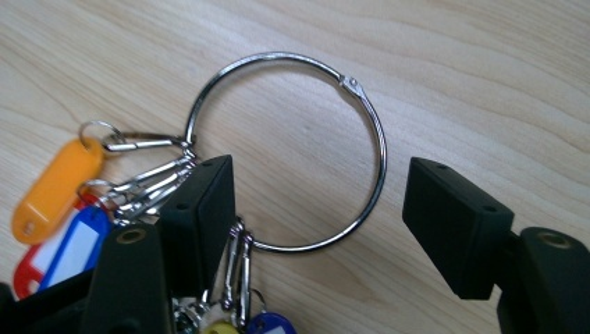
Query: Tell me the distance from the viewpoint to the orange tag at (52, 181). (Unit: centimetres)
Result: 11.8
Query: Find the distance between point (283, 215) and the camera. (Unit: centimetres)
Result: 13.0
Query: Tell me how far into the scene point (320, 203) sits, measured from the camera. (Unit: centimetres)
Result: 13.2
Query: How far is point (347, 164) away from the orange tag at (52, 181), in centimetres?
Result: 12.0
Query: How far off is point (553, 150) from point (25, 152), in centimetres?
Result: 23.6
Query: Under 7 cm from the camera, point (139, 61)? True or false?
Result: false
